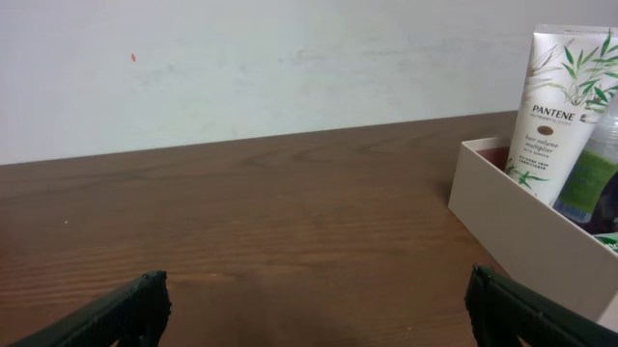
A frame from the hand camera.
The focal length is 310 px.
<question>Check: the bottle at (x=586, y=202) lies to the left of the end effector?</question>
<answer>no</answer>
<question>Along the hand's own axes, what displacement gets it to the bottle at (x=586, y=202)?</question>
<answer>0.287 m to the right / 0.097 m down / 0.207 m forward</answer>
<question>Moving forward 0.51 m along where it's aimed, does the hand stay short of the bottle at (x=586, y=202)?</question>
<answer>no</answer>
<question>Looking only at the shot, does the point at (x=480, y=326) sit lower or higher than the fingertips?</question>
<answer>lower</answer>
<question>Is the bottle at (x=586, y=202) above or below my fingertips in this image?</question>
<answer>above</answer>
